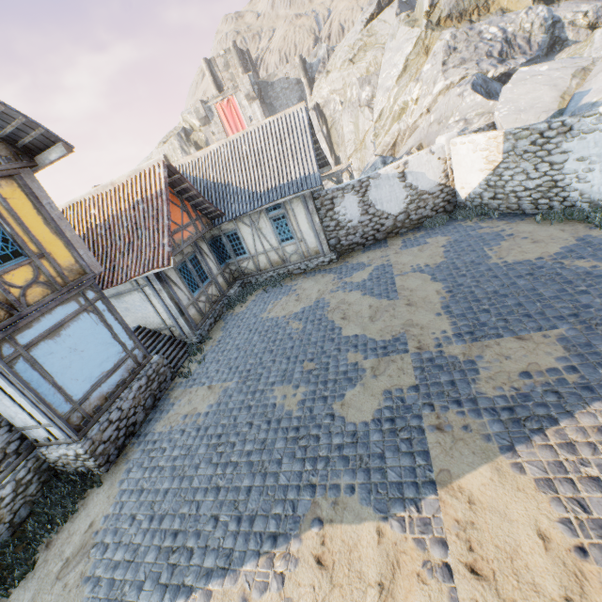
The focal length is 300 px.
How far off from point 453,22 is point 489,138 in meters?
22.9

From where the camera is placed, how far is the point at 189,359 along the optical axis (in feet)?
34.7

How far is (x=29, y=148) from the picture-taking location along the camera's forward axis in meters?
7.55

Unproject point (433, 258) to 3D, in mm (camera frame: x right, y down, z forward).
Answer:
(4730, -1532, 10773)

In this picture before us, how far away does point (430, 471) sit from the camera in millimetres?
4797

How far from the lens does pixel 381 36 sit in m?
32.6

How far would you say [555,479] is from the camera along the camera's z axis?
13.6ft

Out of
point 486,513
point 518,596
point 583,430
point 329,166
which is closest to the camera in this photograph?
point 518,596

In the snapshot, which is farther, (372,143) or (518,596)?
(372,143)

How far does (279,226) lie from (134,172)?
5812mm

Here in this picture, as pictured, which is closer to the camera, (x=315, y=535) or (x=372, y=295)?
(x=315, y=535)

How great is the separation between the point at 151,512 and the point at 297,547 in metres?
3.31

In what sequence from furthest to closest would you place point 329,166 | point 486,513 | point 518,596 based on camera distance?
point 329,166 → point 486,513 → point 518,596

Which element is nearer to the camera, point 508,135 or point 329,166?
point 508,135

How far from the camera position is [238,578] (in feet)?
14.8

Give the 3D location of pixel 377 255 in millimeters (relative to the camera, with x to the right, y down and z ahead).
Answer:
(3245, -1931, 12742)

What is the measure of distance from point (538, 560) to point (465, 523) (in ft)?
2.58

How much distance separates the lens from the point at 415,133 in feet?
65.3

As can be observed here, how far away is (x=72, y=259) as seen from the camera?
26.9ft

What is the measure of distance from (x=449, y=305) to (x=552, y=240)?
4.10 m

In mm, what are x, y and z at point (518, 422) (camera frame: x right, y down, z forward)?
(3578, 2001, 4945)

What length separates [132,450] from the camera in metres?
7.83

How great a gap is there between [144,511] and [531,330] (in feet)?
29.2
